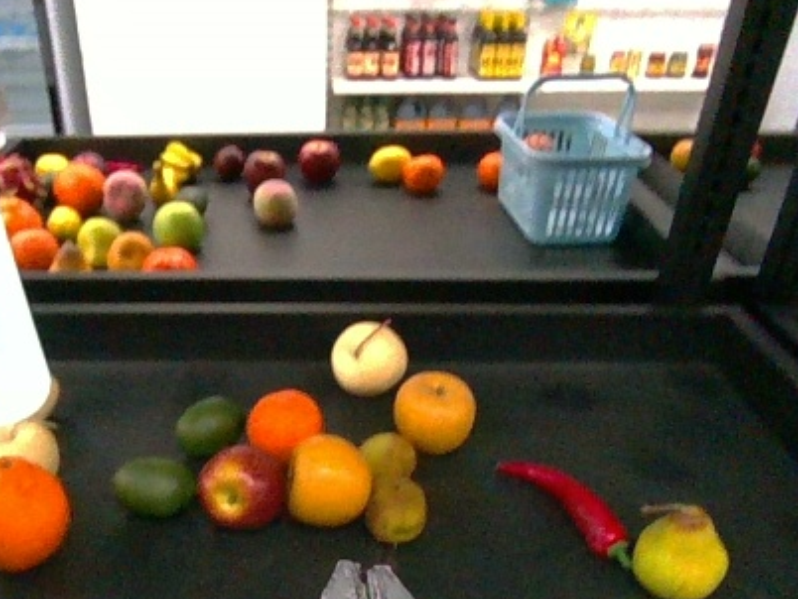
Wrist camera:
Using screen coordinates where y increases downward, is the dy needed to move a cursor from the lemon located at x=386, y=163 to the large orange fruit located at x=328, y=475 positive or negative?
Positive.

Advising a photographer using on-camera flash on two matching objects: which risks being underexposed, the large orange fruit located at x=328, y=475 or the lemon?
The lemon.

